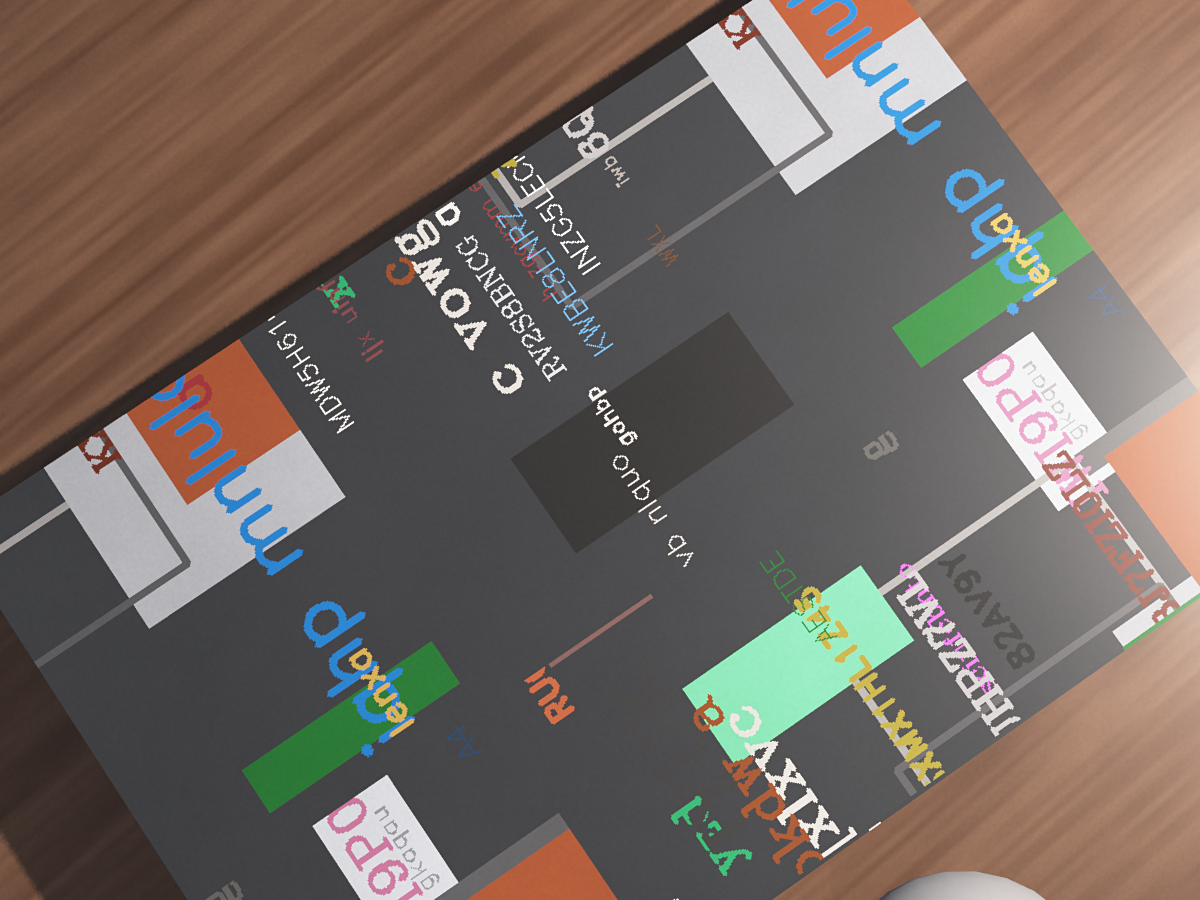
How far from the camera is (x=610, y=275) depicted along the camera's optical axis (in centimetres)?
50.4

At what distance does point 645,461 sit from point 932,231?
8.2 cm

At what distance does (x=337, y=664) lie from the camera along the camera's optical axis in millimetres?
490

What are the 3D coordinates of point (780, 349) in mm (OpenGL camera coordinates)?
(40, 22, -501)

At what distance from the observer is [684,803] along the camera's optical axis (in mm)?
485

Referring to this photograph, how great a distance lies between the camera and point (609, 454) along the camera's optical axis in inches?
19.58

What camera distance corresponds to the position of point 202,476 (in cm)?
49.7

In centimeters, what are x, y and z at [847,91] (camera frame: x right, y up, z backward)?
(5.6, 8.1, -51.1)

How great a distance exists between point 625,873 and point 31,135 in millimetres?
224

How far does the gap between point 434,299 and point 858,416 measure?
97mm

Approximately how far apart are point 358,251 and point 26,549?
105 mm

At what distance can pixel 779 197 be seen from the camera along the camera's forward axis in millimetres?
507

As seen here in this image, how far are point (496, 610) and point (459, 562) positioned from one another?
0.013 meters

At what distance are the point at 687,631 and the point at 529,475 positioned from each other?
1.90 inches

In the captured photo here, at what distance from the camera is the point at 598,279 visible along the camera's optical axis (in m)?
0.504

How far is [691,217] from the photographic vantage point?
19.94 inches

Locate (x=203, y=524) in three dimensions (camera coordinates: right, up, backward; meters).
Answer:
(-0.086, -0.016, -0.495)

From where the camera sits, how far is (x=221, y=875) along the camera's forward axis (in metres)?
0.482
